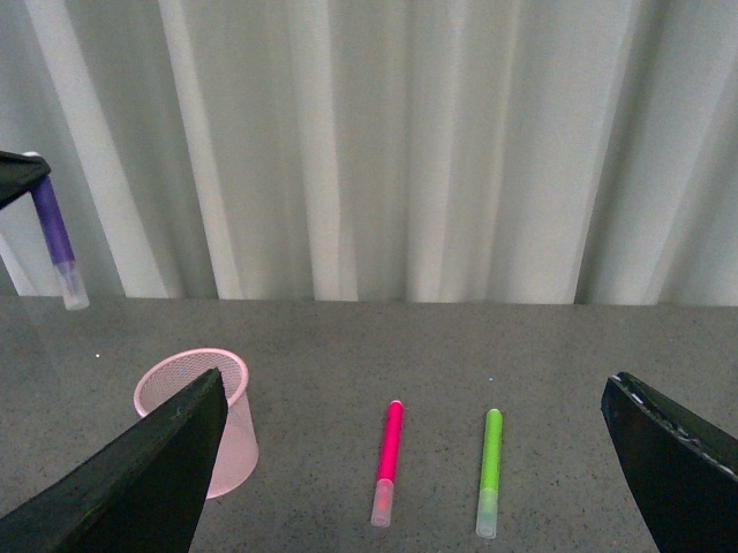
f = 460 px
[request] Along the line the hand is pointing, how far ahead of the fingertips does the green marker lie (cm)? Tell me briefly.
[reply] About 23.3 centimetres along the axis.
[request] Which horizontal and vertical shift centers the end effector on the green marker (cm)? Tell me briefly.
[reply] 10.9 centimetres to the right and 27.1 centimetres down, roughly.
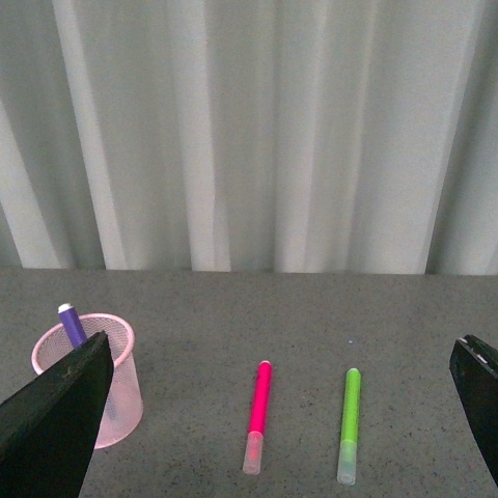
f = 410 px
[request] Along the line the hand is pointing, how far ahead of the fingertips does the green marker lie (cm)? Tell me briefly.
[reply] About 22.7 centimetres along the axis.
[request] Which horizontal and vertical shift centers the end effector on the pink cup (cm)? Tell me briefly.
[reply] 11.4 centimetres to the left and 23.7 centimetres down, roughly.
